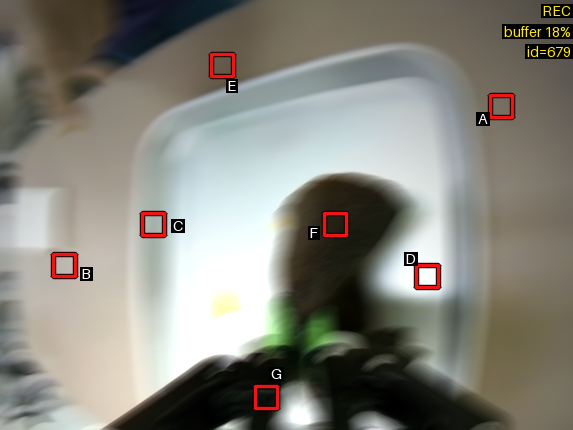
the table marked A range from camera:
18 centimetres
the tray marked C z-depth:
32 centimetres
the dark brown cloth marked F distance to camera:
14 centimetres
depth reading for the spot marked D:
20 centimetres
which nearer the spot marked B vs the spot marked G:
the spot marked G
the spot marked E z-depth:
31 centimetres
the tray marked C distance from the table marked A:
32 centimetres
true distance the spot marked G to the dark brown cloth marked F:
8 centimetres
